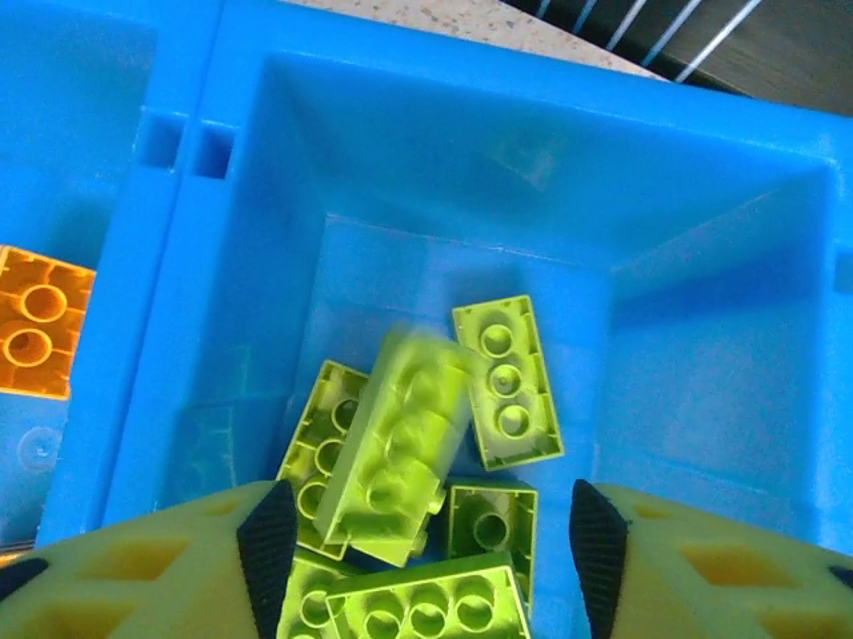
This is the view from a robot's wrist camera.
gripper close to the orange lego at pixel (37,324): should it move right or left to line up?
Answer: left
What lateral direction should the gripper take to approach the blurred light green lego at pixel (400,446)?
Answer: left
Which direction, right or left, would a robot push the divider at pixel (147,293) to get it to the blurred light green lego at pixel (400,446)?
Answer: right
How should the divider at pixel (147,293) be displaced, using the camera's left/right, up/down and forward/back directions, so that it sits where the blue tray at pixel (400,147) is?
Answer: right by 4.8 cm, then up by 4.2 cm, then forward by 3.9 cm
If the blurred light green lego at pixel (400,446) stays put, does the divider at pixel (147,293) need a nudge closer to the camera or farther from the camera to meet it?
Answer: farther
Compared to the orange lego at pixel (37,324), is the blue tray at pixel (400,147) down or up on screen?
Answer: up
